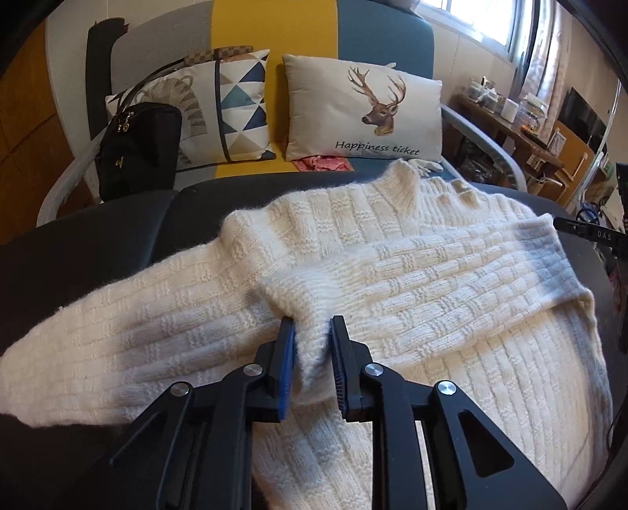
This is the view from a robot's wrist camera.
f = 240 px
<question>Compute the depth of the cream-white basket-weave knit sweater near <393, 275> in camera coordinates.
A: 23.1 centimetres B: 16.4 centimetres C: 11.7 centimetres</question>
<answer>B</answer>
<question>How far does the camera sit from the spot at pixel <194, 198>?
A: 24.3 centimetres B: 15.5 centimetres</question>
<answer>A</answer>
<question>Estimate how far from the lens the beige cushion near <365, 110> is.
A: 25.7 centimetres B: 112.2 centimetres C: 53.7 centimetres</question>
<answer>C</answer>
